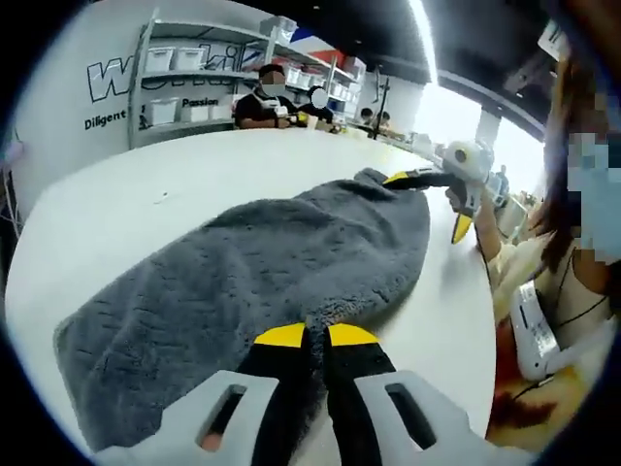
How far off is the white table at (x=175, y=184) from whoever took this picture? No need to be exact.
35cm.
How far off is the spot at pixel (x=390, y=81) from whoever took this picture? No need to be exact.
458cm.
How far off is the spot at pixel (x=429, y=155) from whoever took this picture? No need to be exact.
293cm.
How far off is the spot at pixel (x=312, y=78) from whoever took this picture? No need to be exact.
271cm.
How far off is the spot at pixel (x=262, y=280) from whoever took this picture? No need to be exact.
18cm.
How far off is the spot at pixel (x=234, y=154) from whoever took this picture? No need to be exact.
57cm.
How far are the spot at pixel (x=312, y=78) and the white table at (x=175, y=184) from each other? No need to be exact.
342cm.
